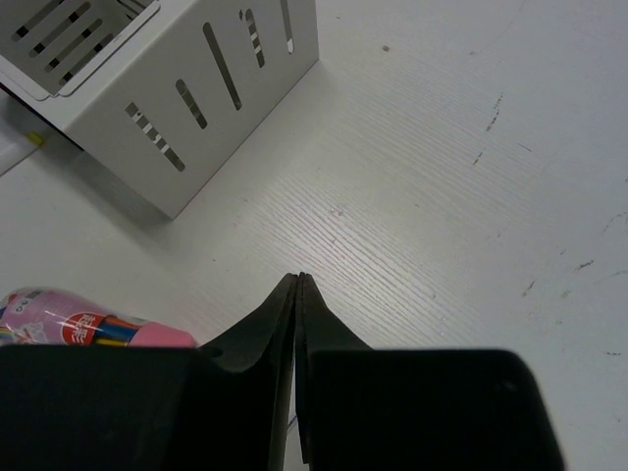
Q: How far should the end effector advance along its axis to be level with the white organiser at (158, 85) in centimeters? Number only.
A: 11.7
Q: Robot, how far forward along the gripper's axis is the small bottle at (35, 314) from your fingertips in centimeters? Number only.
A: 3.4
Q: Work out how far left or right the small bottle at (35, 314) is from the claw. Answer in centimeters.
A: 17.1 to the left
